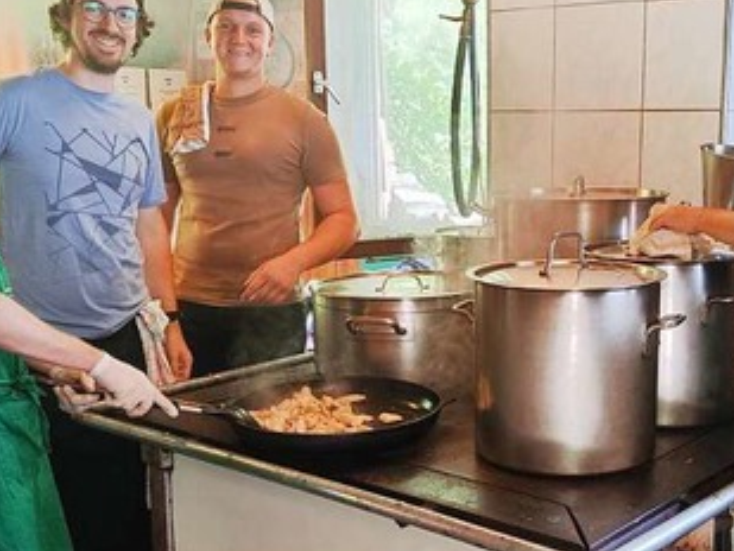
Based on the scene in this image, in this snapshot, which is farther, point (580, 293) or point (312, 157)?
point (312, 157)

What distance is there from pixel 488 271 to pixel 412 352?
1.27 feet

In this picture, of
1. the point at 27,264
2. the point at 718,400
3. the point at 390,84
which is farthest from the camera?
the point at 390,84

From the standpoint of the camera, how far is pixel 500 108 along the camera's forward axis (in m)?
3.45

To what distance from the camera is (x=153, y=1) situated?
579cm

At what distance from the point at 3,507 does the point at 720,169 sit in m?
1.65

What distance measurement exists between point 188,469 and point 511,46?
1.82 meters

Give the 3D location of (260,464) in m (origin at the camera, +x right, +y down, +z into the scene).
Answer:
(-0.19, 0.34, 1.93)

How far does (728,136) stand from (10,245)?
6.15 feet

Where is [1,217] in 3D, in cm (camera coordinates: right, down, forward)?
(-82, -13, 250)

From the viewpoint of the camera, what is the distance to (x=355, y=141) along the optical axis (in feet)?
16.9

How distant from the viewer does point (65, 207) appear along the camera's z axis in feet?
8.09

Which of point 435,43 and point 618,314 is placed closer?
point 618,314

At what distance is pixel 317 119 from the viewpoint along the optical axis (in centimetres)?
302

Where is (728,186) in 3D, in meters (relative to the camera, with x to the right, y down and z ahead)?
(0.83, -0.21, 2.35)

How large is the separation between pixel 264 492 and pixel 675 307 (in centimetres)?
87

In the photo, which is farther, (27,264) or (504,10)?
(504,10)

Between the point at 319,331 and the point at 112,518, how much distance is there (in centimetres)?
80

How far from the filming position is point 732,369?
207 centimetres

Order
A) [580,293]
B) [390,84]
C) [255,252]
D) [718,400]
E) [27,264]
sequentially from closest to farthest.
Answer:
[580,293], [718,400], [27,264], [255,252], [390,84]

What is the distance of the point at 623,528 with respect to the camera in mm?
1554

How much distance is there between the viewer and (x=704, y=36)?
2.87 meters

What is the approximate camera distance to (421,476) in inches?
71.6
